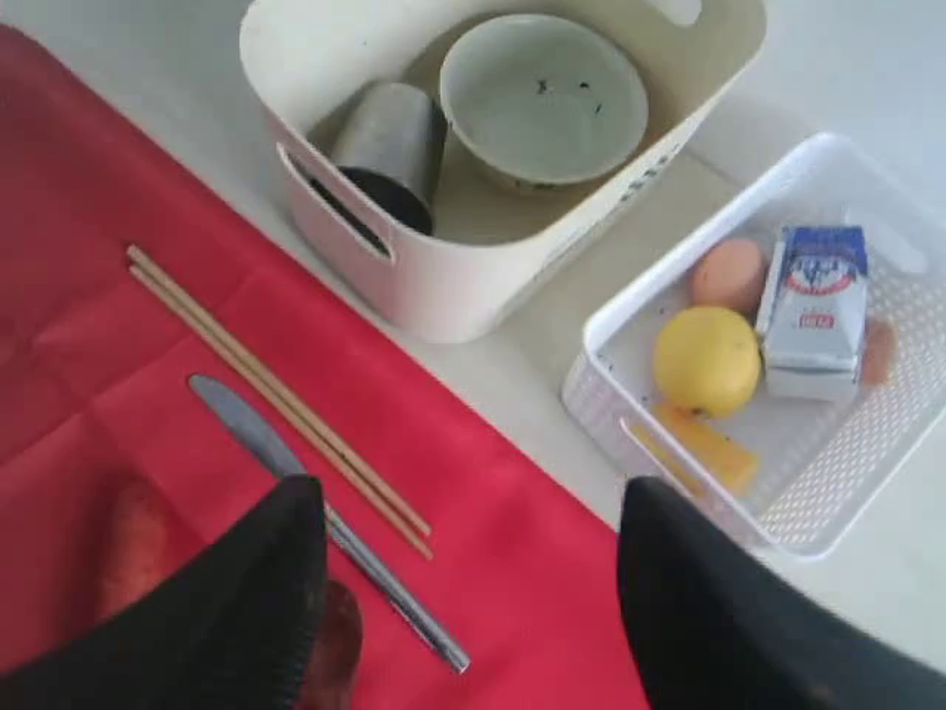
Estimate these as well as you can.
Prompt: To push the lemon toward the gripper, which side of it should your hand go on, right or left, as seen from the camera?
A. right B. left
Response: A

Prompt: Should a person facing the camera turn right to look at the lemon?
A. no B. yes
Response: A

